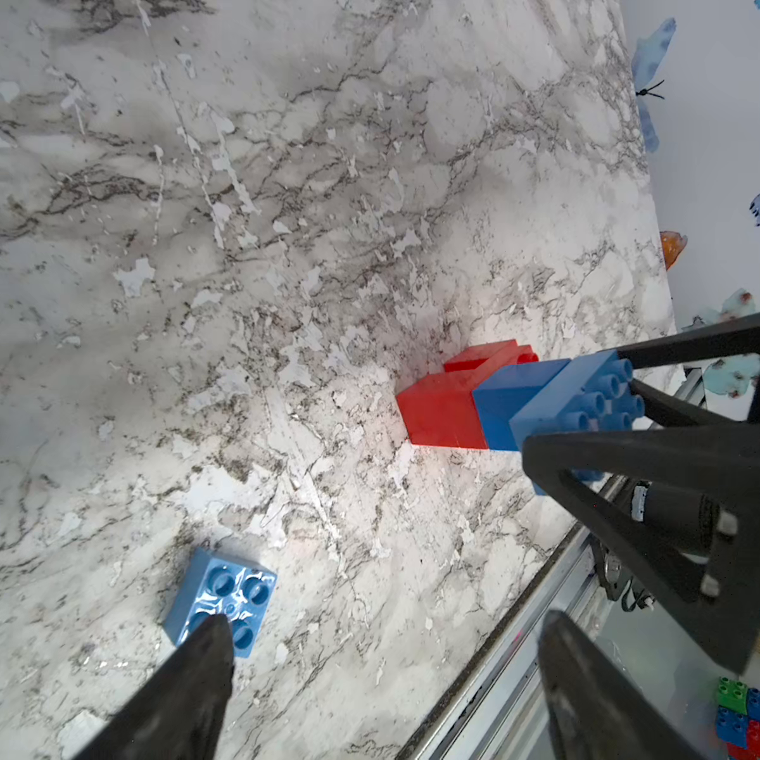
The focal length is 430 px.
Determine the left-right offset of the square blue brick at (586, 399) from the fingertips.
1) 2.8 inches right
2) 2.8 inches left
1)
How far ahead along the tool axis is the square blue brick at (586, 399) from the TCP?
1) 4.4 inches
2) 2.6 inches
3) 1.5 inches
2)
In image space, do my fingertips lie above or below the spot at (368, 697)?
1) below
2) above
2)
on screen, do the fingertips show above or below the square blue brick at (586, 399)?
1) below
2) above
1)
